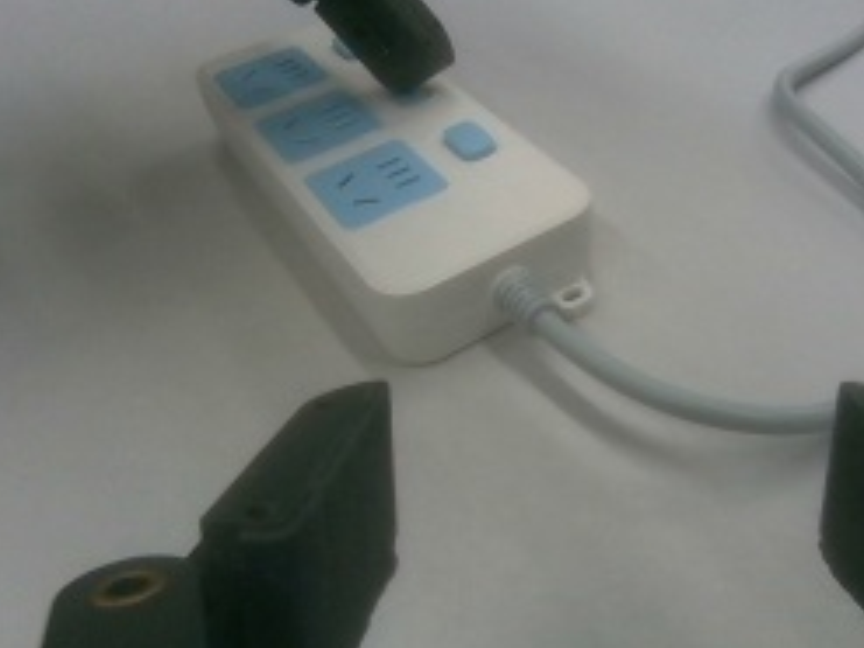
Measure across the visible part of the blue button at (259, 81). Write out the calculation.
Actual size ~ 3.3 cm
Edges: (224, 93), (314, 63)
Size in pixels = sqrt((314 - 224)**2 + (93 - 63)**2) = 95 px
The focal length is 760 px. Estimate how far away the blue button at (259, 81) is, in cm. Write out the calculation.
Depth = focal length * actual size / size in pixels = 760 * 3.3 / 95 = 26.4 cm
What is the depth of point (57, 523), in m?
0.189
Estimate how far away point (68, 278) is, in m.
0.246
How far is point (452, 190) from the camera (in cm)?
21.7
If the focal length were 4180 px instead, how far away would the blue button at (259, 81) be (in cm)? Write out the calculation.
Depth = focal length * actual size / size in pixels = 4180 * 3.3 / 95 = 145.2 cm
